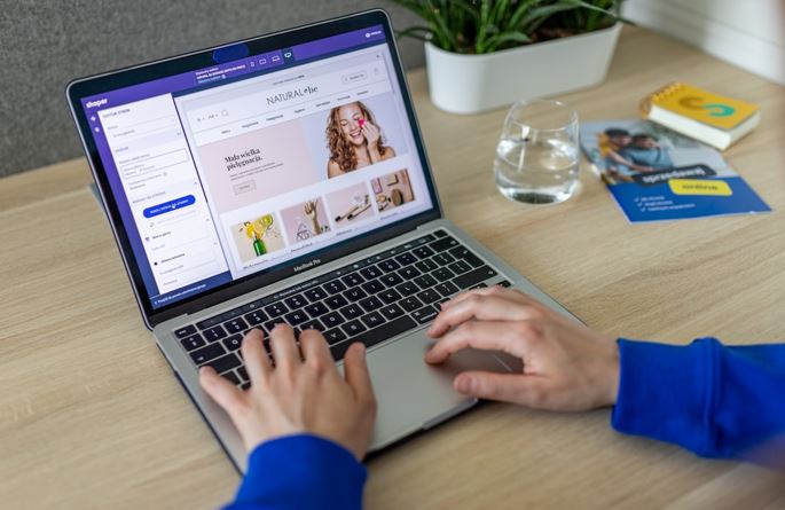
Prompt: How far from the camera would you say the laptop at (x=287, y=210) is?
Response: 36.5 inches

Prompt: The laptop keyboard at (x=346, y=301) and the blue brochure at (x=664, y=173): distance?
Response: 13.9 inches

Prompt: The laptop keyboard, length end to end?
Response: 9.5 inches

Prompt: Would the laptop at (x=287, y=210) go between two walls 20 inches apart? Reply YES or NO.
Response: YES

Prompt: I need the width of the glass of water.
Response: 3.7 inches

